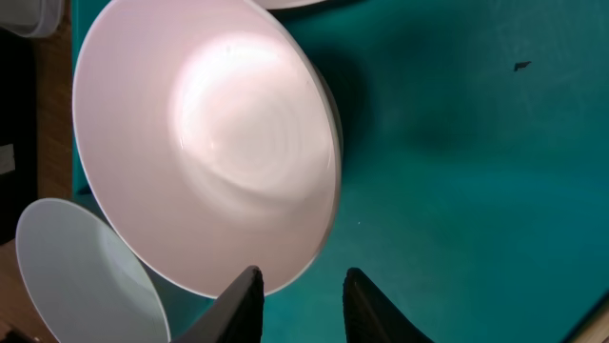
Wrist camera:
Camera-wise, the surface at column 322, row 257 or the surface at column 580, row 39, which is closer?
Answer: the surface at column 580, row 39
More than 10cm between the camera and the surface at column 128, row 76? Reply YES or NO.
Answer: YES
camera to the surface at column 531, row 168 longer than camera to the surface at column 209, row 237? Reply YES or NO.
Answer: NO
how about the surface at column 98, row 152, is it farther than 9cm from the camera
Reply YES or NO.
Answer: YES
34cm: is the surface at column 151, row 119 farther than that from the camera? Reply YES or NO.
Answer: NO
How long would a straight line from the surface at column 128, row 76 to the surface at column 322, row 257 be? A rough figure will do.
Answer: 12cm
